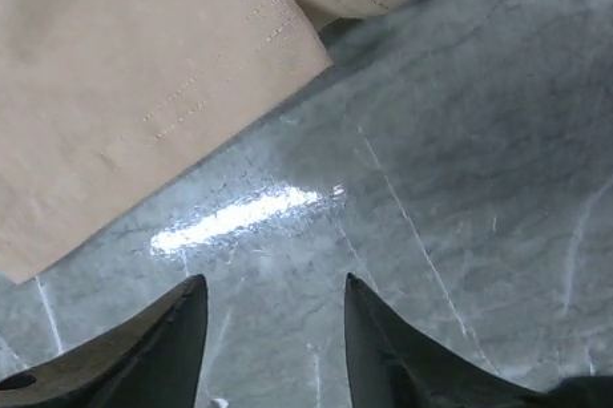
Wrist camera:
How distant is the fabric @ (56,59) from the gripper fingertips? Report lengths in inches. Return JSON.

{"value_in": 4.6}

